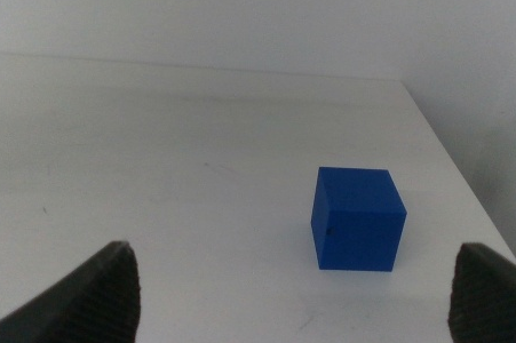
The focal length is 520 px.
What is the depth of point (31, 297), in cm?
30.3
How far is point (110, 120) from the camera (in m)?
0.504
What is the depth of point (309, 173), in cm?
44.8
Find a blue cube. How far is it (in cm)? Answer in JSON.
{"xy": [358, 217], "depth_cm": 32.3}
